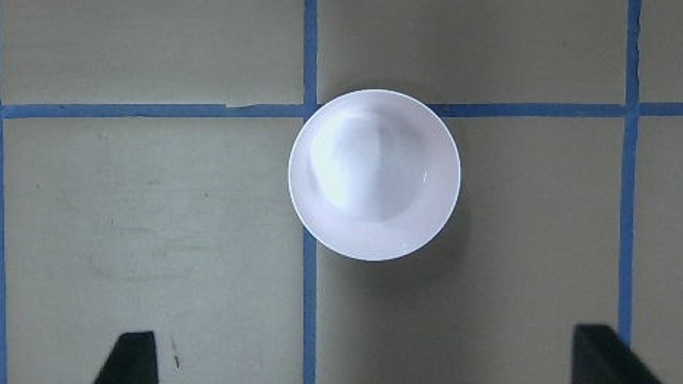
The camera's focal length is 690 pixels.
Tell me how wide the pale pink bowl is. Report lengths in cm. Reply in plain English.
Something like 12.1cm.
